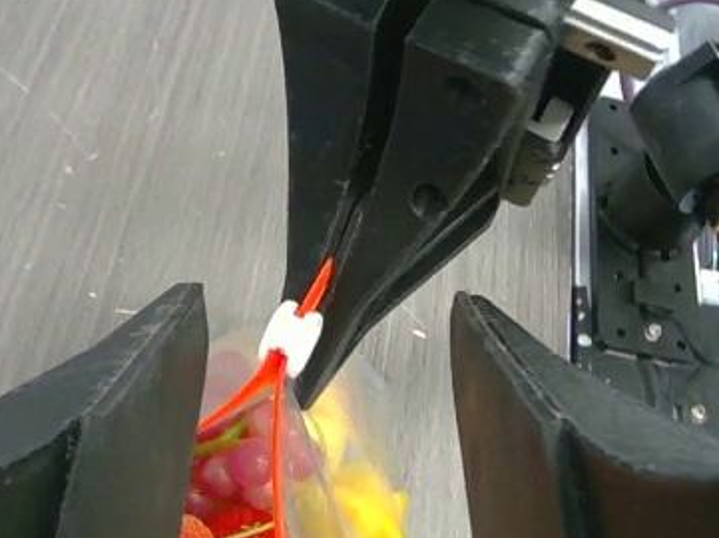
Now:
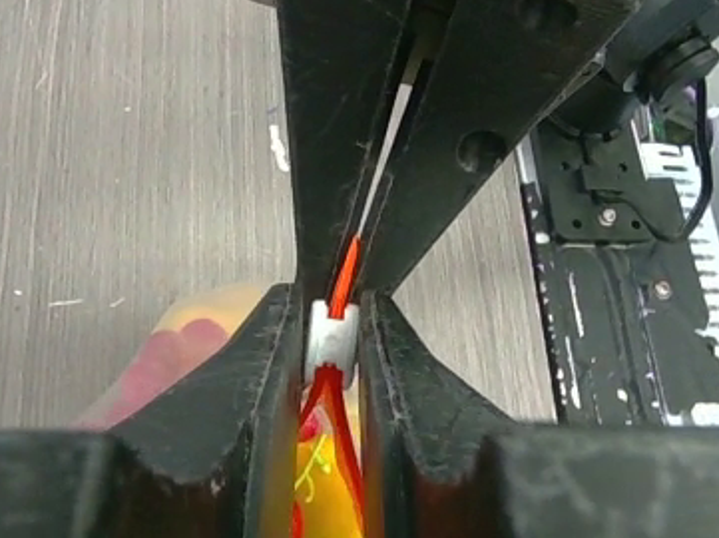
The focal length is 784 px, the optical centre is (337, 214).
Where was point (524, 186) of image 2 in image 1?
[576, 288]
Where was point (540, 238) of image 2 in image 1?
[583, 340]
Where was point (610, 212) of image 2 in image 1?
[656, 327]
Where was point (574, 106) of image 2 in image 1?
[635, 220]
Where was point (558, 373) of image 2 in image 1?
hidden
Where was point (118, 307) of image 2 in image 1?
hidden
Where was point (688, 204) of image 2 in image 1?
out of view
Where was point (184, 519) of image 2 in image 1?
on the gripper
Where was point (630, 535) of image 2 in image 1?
on the gripper
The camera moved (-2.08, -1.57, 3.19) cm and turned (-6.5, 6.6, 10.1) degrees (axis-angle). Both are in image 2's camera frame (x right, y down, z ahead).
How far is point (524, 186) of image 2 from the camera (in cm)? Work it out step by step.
In image 1: (576, 288)
Lens distortion: small
With the camera's turn undone = (576, 288) rotated by (6.5, -6.6, -10.1) degrees = (482, 164)
Shift in x = 482 - 524 = -42 px
Pixels from centre = 482 - 337 = 145 px
Depth = (focal length * move right - pixels from centre * move ahead) / shift = (784 * (-2.08) - 145 * 3.19) / (-42) = (-1630.72 - 462.55) / (-42) = -2093.27 / (-42) = 49.8 cm
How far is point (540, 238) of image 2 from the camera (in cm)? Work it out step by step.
In image 1: (583, 340)
Lens distortion: small
With the camera's turn undone = (583, 340) rotated by (6.5, -6.6, -10.1) degrees = (495, 213)
Shift in x = 495 - 540 = -45 px
Pixels from centre = 495 - 337 = 158 px
Depth = (focal length * move right - pixels from centre * move ahead) / shift = (784 * (-2.08) - 158 * 3.19) / (-45) = (-1630.72 - 504.02) / (-45) = -2134.74 / (-45) = 47.4 cm
